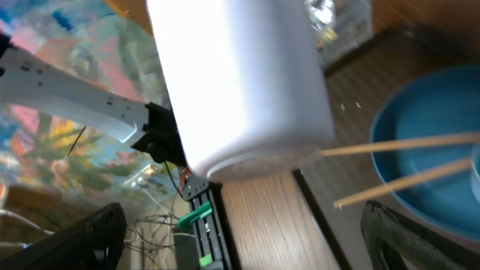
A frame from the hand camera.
Is the large round blue plate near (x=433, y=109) within a radius of 19 centimetres around the gripper fingertips? Return a boolean.

false

